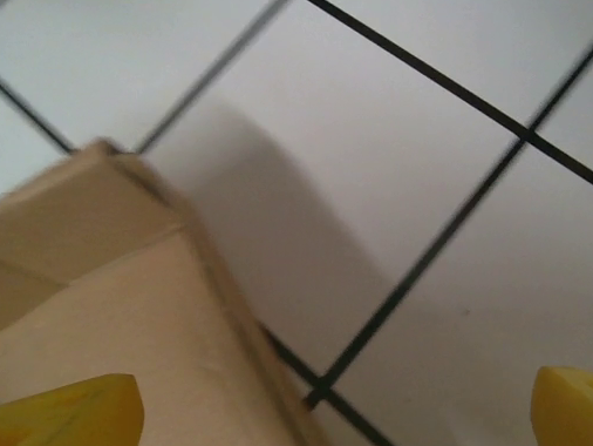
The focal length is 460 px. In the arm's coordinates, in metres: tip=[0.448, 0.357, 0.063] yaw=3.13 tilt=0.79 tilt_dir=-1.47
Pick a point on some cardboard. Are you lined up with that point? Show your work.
Cardboard: at (91, 272)
Where the gripper would land if lowered straight down: (350, 390)
Gap right in the picture ~ -0.085 m
Gap up in the picture ~ 0.038 m
Picture right, in the arm's axes = (cos(yaw), sin(yaw)) = (cos(3.13), sin(3.13)) = (-1.000, 0.012)
Picture up, in the arm's axes = (-sin(yaw), cos(yaw)) = (-0.012, -1.000)
Move = gap right * picture right + gap up * picture up = -0.085 * (-1.000, 0.012) + 0.038 * (-0.012, -1.000) = (0.085, -0.039) m
Target = tip + move = (0.448, 0.357) + (0.085, -0.039) = (0.533, 0.318) m
Distance to move = sqrt(0.085**2 + (-0.039)**2) = 0.094 m
Lined up (within 0.02 m)? 0.094 >= 0.02, so no
